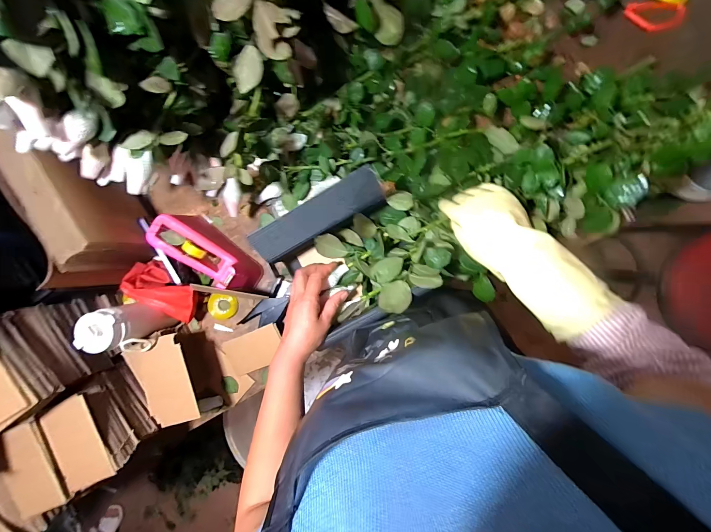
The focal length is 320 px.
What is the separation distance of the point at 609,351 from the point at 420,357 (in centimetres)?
23.4

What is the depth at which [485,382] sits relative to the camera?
9.88 inches

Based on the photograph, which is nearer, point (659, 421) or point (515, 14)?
point (659, 421)

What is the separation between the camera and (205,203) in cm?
68.6

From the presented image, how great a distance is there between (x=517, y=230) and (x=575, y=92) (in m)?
0.331

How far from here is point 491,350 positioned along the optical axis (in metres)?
0.271

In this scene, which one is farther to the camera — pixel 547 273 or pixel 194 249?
pixel 194 249

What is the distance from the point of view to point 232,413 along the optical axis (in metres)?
1.153

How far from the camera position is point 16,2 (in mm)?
301

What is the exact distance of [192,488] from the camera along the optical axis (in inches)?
63.88

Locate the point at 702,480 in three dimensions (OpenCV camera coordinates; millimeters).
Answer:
(176, 109, 160)

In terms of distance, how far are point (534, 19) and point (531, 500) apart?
795mm

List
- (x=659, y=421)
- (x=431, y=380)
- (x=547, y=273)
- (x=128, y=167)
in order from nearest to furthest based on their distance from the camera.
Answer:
(x=659, y=421) < (x=431, y=380) < (x=547, y=273) < (x=128, y=167)

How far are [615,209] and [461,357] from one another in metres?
0.433

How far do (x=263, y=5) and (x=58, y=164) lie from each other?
393 millimetres

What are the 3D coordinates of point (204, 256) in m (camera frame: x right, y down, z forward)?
(-0.298, -0.019, 0.623)

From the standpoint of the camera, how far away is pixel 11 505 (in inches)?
19.78

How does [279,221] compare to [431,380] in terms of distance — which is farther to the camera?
[279,221]

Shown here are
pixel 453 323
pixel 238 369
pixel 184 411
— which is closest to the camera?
pixel 453 323

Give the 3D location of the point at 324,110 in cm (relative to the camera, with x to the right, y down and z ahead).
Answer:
(-5.9, -29.5, 59.8)

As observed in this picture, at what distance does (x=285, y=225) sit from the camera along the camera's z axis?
471 millimetres

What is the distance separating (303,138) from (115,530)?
8.264 feet

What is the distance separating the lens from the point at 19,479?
50.1cm
